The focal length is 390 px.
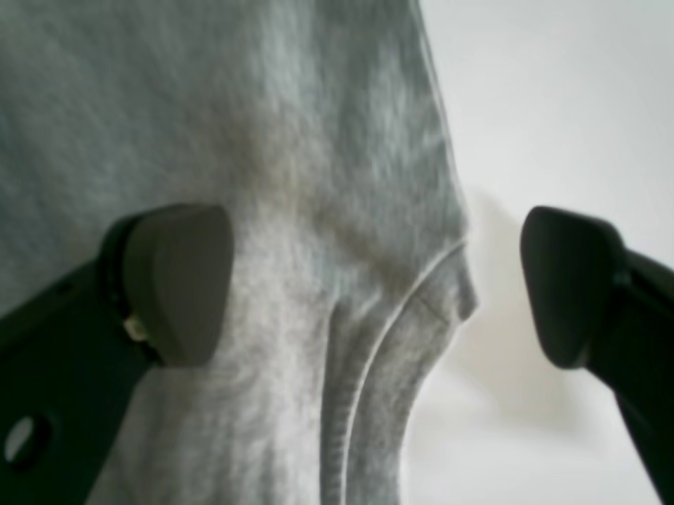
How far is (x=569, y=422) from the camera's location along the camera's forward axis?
129 mm

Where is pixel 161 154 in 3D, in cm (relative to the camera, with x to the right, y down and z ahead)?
(-5.0, -2.8, 11.7)

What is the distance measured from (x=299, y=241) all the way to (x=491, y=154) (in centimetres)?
8.4

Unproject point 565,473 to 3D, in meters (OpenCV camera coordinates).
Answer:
(0.081, 0.079, 0.128)

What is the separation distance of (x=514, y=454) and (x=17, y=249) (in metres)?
0.174

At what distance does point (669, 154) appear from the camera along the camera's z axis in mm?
126

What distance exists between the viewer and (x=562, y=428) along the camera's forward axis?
0.426ft

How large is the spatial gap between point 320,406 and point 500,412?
7.0 centimetres

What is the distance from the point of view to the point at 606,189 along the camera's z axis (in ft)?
0.430

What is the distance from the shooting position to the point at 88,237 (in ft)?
0.384

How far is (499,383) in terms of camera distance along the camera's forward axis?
0.137 meters

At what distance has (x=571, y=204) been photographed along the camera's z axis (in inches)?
5.28

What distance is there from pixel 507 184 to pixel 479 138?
2.1 centimetres

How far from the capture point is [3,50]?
0.117m

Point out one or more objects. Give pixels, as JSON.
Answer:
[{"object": "cloth", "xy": [407, 315]}]
